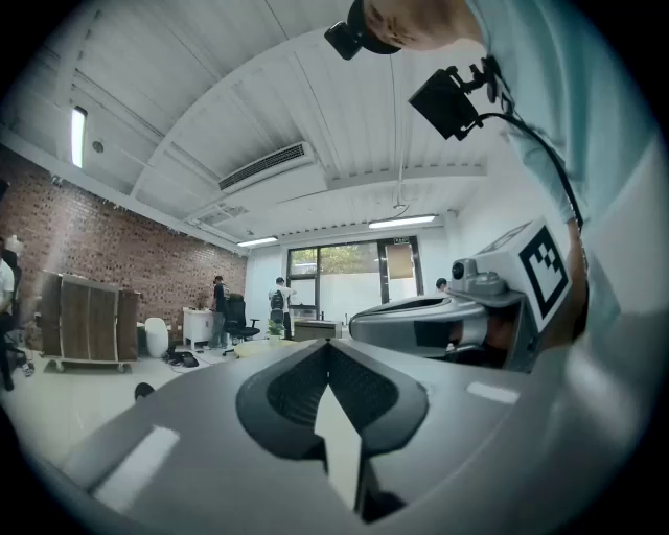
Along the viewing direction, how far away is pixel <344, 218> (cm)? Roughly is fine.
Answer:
354
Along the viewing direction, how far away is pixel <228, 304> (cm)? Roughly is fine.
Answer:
280
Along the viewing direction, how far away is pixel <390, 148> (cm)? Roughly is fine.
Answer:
171
